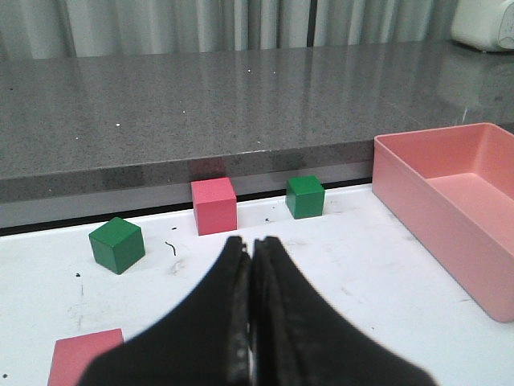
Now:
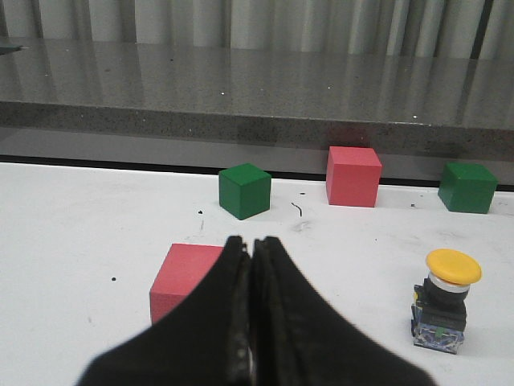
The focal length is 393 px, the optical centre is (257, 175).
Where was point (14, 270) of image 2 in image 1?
out of view
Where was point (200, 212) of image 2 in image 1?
[77, 275]
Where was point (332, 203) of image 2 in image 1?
[201, 233]
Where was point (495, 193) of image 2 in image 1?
[328, 192]
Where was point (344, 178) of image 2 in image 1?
[207, 213]
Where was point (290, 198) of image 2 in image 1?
[163, 236]
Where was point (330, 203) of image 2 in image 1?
[199, 234]
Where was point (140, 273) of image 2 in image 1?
[30, 361]
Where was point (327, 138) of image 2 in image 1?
[187, 174]
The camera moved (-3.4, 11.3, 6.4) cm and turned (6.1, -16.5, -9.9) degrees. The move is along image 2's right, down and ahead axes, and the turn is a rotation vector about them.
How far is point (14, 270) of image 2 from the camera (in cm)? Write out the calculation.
Same point in image 1: out of view, so can't triangulate
Depth ≈ 38.4 cm
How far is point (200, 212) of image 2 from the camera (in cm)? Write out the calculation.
Same point in image 1: (77, 275)
Lens distortion: small
Without the rotation = (77, 275) rotated by (-6.1, 16.5, 9.9) degrees = (181, 288)
Disparity in y = 288 - 212 = 76 px
Pixels from centre = 288 - 175 = 113 px
Depth = (focal length * move down - pixels from centre * move ahead) / disparity = (393 * 11.3 - 113 * 6.4) / 76 = (4440.9 - 723.2) / 76 = 3717.7 / 76 = 48.9 cm
